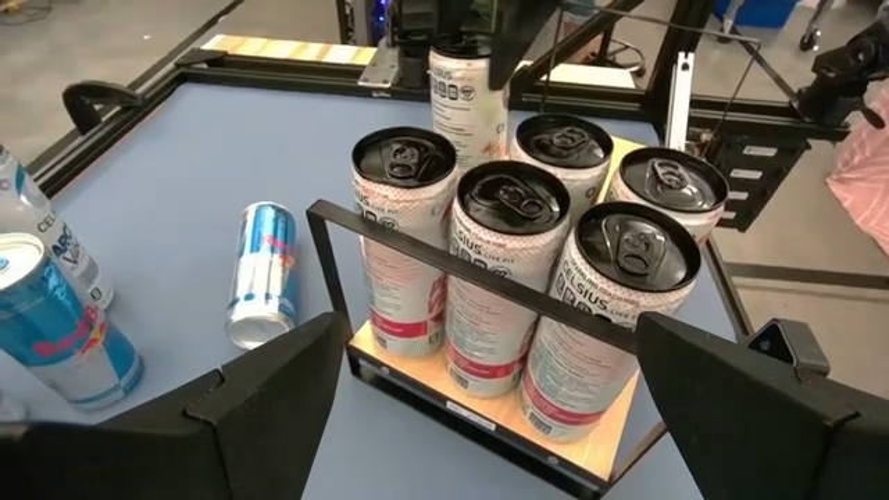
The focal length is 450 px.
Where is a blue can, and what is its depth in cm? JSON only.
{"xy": [260, 318], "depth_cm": 34.3}
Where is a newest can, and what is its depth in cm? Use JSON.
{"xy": [628, 268], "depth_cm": 18.5}
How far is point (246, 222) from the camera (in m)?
0.41
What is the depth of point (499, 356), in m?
0.26
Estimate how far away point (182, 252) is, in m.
0.45
